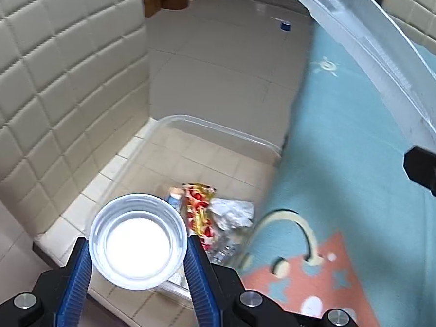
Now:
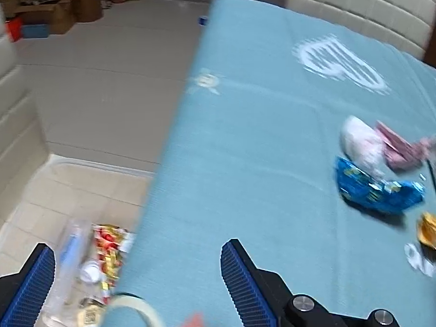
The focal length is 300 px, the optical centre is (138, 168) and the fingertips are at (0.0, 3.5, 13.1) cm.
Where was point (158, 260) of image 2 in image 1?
[305, 187]
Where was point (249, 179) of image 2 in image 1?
[364, 141]
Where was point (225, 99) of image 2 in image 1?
[342, 81]
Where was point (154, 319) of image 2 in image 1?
[309, 231]
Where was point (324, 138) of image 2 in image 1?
[416, 124]
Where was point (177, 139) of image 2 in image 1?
[310, 102]
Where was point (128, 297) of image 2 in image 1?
[287, 212]
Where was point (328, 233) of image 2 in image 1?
[420, 194]
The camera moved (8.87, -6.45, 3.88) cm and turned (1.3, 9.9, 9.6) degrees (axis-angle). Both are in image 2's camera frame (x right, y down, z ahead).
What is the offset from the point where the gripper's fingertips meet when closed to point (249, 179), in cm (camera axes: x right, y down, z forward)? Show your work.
In image 1: (364, 141)
Lens distortion: too large to triangulate
Depth by eye ≈ 23.9 cm
Right of the camera ≈ 9.3 cm
Down from the camera ≈ 0.9 cm
Offset = (right, down, depth) - fingertips = (9.3, 0.9, 23.9) - (0.0, 3.5, 13.1) = (9.3, -2.6, 10.8) cm
Is that point where the fingertips would close? no
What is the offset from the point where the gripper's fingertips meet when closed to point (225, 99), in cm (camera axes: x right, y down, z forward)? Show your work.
In image 1: (342, 81)
Lens distortion: too large to triangulate
Depth by eye ≈ 30.0 cm
Right of the camera ≈ 9.2 cm
Down from the camera ≈ -7.2 cm
Offset = (right, down, depth) - fingertips = (9.2, -7.2, 30.0) - (0.0, 3.5, 13.1) = (9.2, -10.7, 16.9) cm
Is that point where the fingertips would close? no
